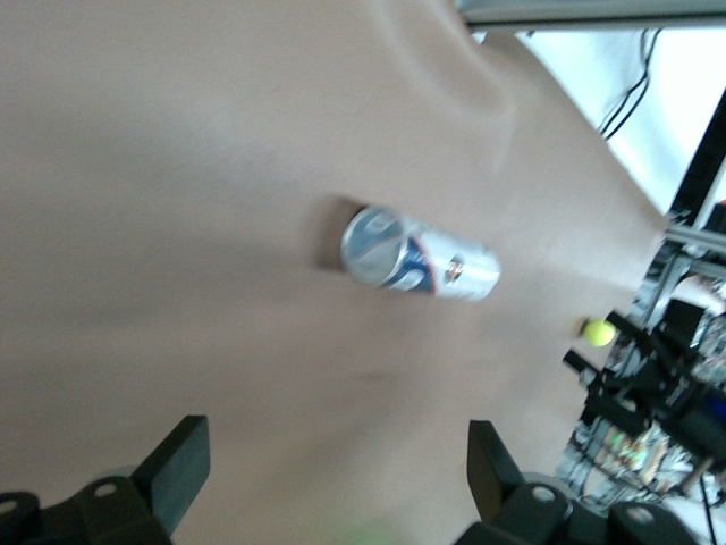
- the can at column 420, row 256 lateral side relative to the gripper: Right
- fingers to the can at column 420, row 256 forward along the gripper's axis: 0.269 m
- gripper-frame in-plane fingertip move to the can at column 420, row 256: Right by 0.062 m and up by 0.060 m
